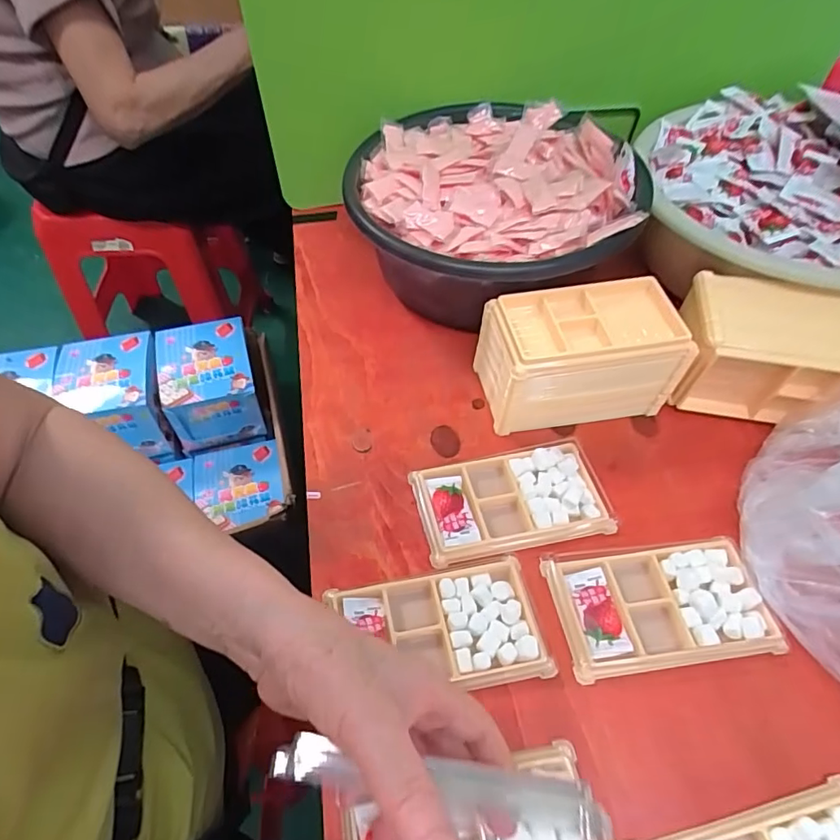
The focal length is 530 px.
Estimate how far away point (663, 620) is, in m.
0.343
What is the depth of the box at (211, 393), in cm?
90.1
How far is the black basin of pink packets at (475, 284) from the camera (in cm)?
50.7
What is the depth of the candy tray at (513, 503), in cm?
39.5
